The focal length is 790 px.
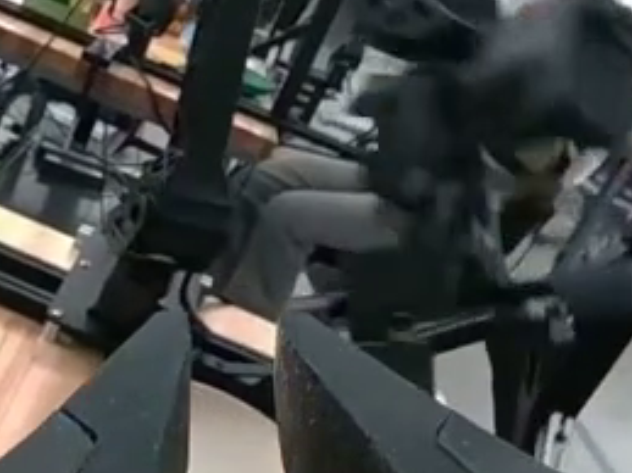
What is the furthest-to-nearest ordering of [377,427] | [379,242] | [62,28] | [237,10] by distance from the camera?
[62,28] > [237,10] > [379,242] > [377,427]

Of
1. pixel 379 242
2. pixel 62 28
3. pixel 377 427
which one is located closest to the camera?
pixel 377 427

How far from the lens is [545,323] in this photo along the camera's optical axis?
0.429 meters

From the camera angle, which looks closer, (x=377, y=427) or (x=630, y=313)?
(x=377, y=427)

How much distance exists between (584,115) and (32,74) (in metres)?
1.434

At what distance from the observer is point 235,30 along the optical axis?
0.634m

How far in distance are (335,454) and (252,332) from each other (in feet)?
2.419

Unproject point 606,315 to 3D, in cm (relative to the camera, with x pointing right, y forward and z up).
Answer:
(22.8, 69.1, -6.3)

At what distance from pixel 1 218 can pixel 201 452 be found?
34.9 cm

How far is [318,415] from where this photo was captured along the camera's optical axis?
84mm

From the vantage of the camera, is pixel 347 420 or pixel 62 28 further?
pixel 62 28

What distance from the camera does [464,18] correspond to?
43.1 cm

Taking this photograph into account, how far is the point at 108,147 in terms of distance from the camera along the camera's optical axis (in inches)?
111.65

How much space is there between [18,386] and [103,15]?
137.5cm

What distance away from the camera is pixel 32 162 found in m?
2.630

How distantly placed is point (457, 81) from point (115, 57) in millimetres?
1401

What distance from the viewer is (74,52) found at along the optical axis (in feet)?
5.288

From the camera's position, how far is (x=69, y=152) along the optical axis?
2686 mm

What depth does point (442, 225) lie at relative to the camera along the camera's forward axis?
1.393ft

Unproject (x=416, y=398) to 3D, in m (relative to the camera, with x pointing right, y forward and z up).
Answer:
(0.009, 0.081, -0.016)

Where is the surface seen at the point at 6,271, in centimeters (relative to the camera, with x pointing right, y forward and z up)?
(-28.2, 68.7, -3.3)

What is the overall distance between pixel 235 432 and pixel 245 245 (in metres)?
0.149
